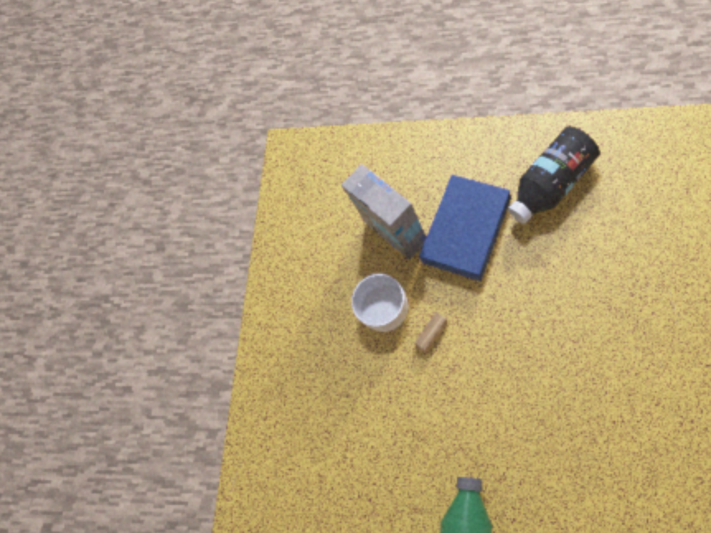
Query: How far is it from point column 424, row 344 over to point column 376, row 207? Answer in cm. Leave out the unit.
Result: 19
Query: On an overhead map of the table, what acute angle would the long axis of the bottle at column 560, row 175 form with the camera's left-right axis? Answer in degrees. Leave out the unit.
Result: 46
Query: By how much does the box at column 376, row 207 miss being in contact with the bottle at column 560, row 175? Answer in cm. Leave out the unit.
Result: 12
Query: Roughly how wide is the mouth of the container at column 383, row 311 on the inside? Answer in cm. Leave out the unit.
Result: 7
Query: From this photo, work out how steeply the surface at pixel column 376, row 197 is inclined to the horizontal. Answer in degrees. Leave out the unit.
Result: 0
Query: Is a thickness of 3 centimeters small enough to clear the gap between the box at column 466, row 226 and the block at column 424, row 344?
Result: yes
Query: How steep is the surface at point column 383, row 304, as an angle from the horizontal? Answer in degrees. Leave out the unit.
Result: 0
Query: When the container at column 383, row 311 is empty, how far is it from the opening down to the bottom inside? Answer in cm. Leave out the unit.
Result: 4
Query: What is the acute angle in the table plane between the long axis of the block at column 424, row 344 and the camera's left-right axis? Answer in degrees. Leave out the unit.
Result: 52
